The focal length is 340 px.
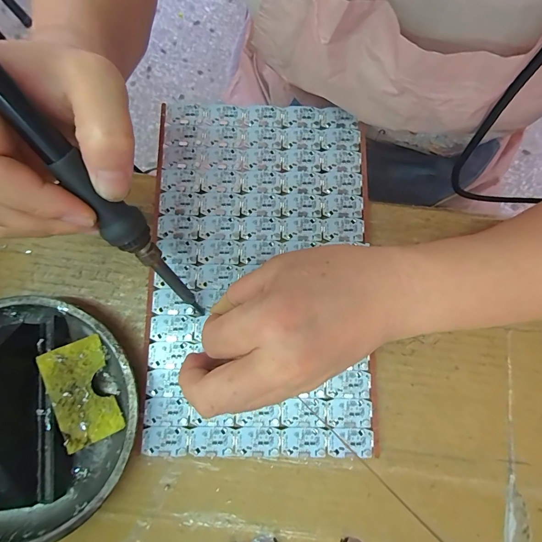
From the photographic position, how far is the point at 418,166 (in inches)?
13.54

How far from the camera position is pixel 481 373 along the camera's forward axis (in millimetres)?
236

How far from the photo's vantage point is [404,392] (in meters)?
0.23

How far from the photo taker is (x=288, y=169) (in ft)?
0.84

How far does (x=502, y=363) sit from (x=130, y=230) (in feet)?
0.84

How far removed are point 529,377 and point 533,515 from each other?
0.09m

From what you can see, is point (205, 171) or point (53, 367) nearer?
point (53, 367)

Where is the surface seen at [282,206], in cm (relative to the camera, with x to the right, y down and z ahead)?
(0.8, -4.8, 25.1)

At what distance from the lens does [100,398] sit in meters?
0.21

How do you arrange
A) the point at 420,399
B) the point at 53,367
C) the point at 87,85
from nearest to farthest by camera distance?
the point at 87,85 < the point at 53,367 < the point at 420,399

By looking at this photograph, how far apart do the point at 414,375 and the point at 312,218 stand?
0.432 ft

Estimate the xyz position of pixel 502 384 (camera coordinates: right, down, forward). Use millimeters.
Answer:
(161, 78, 236)

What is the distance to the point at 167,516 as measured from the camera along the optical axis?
0.22m

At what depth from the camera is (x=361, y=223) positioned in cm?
25.0

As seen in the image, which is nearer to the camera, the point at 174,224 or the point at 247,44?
the point at 174,224

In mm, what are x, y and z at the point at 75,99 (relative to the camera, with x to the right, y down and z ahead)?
(-83, -73, 144)

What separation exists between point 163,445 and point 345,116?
0.27 meters

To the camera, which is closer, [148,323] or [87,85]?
[87,85]

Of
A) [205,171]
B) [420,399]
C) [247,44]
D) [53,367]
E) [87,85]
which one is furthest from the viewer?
[247,44]

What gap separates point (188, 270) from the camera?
9.50 inches

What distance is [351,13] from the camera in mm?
182

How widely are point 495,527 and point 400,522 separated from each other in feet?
0.21

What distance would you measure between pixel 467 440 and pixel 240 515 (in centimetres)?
15.7
